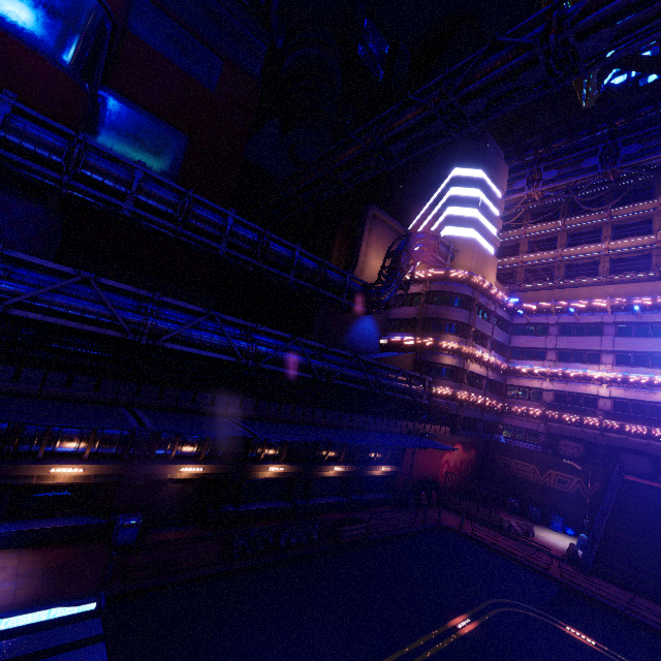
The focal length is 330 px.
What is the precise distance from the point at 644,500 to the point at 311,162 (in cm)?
3683

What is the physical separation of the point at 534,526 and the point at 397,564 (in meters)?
18.4

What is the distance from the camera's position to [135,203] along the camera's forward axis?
59.9 feet

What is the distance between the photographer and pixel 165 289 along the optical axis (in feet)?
85.4

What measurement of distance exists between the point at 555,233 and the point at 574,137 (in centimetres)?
1210

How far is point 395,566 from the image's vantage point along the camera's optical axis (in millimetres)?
17266

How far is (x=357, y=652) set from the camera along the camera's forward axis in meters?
11.1

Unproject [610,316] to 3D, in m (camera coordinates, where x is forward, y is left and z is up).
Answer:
(34.28, -29.09, 1.45)

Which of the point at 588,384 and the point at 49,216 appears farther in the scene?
the point at 588,384

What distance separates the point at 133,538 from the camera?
14.0 metres

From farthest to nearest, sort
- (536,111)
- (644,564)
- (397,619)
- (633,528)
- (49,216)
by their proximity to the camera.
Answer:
(536,111), (633,528), (644,564), (49,216), (397,619)

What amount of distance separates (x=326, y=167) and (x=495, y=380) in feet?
99.4

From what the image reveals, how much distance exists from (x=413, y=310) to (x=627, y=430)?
22669 mm

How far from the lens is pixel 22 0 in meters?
15.7

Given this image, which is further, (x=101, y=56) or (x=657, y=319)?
(x=657, y=319)

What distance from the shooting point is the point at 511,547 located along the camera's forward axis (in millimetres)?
21703

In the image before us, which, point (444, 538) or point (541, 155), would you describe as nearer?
point (444, 538)

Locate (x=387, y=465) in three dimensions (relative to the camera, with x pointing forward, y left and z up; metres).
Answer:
(26.12, -4.53, -10.65)

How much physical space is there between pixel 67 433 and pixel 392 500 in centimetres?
2268

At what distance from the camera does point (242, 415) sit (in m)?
18.2

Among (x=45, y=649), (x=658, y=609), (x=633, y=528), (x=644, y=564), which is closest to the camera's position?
(x=45, y=649)

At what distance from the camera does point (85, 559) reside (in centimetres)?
1266

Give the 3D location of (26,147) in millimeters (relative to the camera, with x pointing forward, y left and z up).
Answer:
(14477, 13323, 8030)
